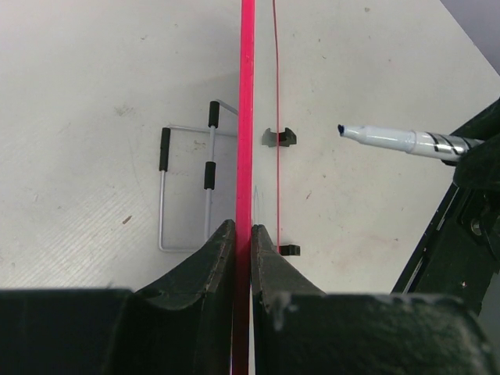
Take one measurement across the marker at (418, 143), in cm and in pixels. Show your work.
Physical size ≈ 5.5 cm
Opposite edges: (339, 132), (467, 150)
Apparent size = √((467 - 339)² + (150 - 132)²) = 129 px
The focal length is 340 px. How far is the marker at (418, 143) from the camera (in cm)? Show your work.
Depth = focal length · physical size / apparent size = 340 · 5.5 / 129 = 14.5 cm
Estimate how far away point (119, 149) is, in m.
0.39
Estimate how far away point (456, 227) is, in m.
0.57
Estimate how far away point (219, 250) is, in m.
0.11
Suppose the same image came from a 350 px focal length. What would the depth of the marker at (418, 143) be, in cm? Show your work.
Depth = focal length · physical size / apparent size = 350 · 5.5 / 129 = 14.9 cm
